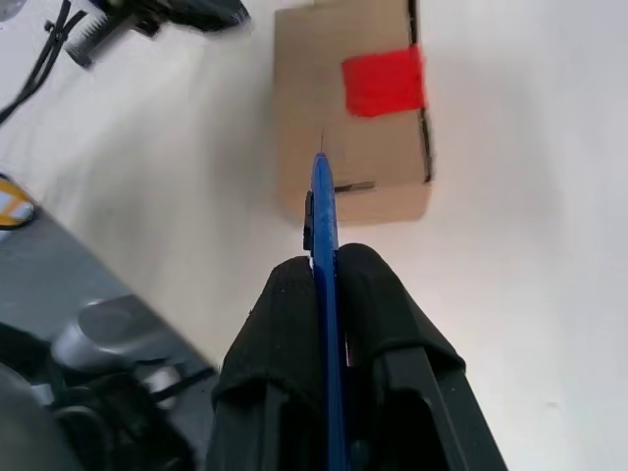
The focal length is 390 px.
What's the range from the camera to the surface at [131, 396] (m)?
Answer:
0.431 m.
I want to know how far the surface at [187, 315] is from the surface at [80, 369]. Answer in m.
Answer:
0.262 m.
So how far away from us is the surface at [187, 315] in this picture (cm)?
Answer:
31.2 cm.
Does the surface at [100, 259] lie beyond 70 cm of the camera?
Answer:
No.
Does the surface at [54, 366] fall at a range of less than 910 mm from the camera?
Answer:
Yes.
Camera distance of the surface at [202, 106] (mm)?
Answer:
363 mm.
